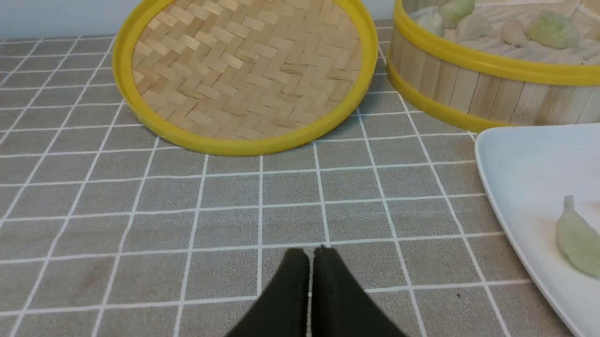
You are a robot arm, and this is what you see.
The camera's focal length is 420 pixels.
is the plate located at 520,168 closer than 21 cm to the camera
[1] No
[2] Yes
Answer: 1
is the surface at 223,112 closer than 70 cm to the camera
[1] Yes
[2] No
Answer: 1
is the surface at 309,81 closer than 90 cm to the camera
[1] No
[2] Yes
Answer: 2
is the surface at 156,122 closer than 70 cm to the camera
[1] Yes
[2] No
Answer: 1
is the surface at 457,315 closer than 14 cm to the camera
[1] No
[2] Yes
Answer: 1
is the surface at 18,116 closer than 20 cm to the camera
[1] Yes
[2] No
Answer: 2
